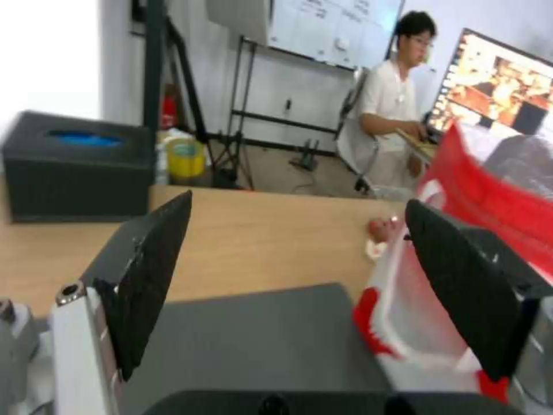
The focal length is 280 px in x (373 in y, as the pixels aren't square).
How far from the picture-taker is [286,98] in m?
3.121

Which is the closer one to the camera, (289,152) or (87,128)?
(87,128)

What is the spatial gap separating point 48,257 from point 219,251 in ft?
0.851

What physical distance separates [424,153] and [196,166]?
123.8 centimetres

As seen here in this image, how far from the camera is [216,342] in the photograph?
386 millimetres

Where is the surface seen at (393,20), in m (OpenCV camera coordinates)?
(1.271, -1.516, 3.000)

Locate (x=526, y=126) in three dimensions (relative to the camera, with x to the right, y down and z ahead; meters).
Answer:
(1.114, -0.270, 1.231)

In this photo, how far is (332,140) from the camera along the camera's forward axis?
3535 millimetres

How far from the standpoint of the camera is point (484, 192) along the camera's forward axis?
0.232 meters

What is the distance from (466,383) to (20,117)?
0.700 m

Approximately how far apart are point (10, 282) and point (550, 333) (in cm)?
51.6

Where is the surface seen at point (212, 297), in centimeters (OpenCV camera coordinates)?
(-10.0, 10.6, 44.2)

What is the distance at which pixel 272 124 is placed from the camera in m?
3.161

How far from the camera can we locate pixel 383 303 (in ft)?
1.013

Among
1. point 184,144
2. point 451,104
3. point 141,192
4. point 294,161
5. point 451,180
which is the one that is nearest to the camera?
point 451,180

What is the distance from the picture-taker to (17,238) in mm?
415

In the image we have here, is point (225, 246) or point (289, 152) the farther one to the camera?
point (289, 152)

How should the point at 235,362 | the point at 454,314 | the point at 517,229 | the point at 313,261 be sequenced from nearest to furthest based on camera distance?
1. the point at 454,314
2. the point at 517,229
3. the point at 235,362
4. the point at 313,261

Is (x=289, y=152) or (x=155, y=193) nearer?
(x=155, y=193)

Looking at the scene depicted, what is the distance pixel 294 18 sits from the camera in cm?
261.4

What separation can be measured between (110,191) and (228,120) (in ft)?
8.462

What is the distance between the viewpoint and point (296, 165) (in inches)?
123.70

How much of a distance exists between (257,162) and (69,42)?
244.1cm
